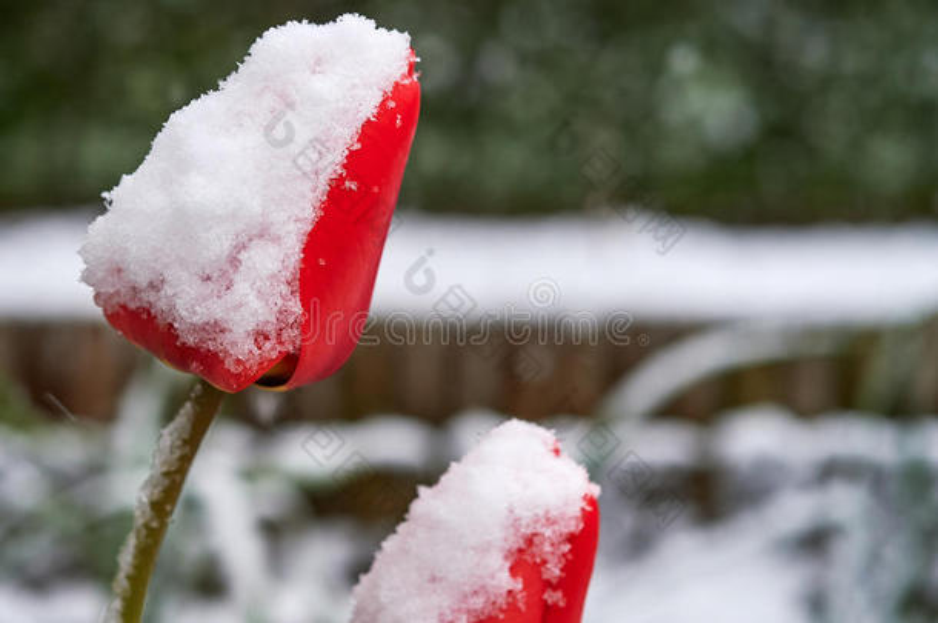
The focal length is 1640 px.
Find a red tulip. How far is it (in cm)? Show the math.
Position in the image: (320, 265)
Edges: (216, 385), (419, 86)
Size in pixels = √((419 - 216)² + (385 - 86)²) = 361 px
Physical size ≈ 5.3 cm
Depth = focal length · physical size / size in pixels = 1640 · 5.3 / 361 = 24.1 cm
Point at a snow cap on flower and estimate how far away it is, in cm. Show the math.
Position in the image: (263, 206)
Edges: (159, 354), (383, 31)
Size in pixels = √((383 - 159)² + (354 - 31)²) = 393 px
Physical size ≈ 5.7 cm
Depth = focal length · physical size / size in pixels = 1640 · 5.7 / 393 = 23.8 cm
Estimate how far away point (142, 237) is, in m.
0.240
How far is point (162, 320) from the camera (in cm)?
24.1
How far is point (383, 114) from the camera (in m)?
0.234
